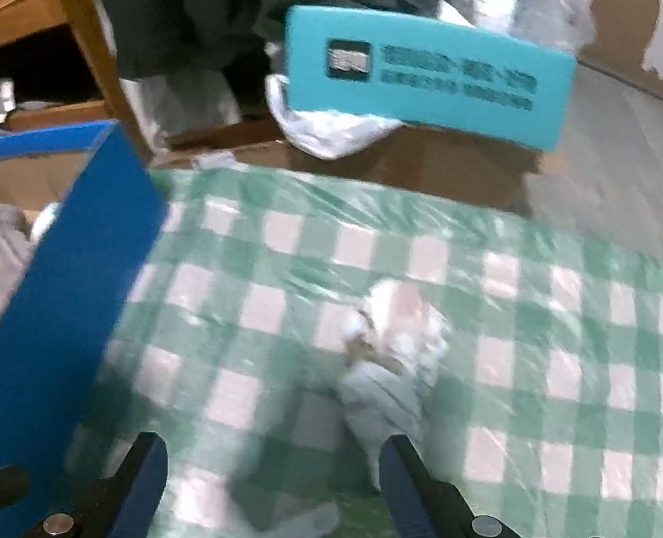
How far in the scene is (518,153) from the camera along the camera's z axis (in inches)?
20.72

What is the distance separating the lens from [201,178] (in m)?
0.368

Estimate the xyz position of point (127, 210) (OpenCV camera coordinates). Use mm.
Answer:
(-151, -49, 291)

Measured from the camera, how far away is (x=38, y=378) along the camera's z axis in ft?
0.683

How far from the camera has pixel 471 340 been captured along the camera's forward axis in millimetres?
298

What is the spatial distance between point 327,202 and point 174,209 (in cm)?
13.5

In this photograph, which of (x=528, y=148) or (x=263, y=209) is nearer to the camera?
(x=263, y=209)

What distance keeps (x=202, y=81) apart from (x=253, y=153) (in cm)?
21.9

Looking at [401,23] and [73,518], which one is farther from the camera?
[401,23]

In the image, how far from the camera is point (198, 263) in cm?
31.3

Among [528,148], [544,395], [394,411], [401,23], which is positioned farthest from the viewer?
[528,148]

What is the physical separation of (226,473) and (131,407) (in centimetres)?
8.0

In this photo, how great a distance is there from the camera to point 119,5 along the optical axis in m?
0.469

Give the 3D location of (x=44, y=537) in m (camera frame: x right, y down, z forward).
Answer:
(-0.054, 0.050, 0.054)

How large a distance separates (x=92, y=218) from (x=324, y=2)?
385mm

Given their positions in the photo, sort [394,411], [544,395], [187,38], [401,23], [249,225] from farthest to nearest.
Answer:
[187,38], [401,23], [249,225], [544,395], [394,411]

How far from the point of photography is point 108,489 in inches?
2.95

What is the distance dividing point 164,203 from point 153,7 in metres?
0.360

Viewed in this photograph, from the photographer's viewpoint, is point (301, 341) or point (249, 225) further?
point (249, 225)

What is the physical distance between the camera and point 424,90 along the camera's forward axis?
1.545 feet

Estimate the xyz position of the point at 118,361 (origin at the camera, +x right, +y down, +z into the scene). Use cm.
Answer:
(-15.4, 6.4, 27.4)

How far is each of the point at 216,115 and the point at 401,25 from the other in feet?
1.698

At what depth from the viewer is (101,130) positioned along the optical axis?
0.267 metres
